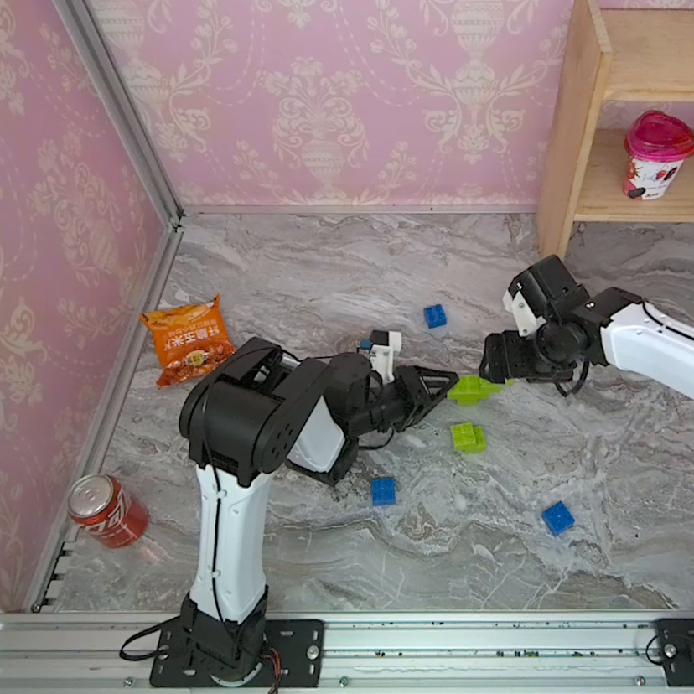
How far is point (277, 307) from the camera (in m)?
1.09
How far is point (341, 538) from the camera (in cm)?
84.6
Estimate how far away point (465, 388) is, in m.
0.95
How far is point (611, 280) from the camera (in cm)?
112.1
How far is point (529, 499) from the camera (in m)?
0.87
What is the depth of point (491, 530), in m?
0.85
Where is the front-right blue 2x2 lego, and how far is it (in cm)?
(557, 519), 83.8 cm
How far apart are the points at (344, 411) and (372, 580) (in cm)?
22.6
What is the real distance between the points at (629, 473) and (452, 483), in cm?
25.7
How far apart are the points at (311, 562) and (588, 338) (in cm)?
48.3
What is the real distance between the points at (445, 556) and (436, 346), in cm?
32.7
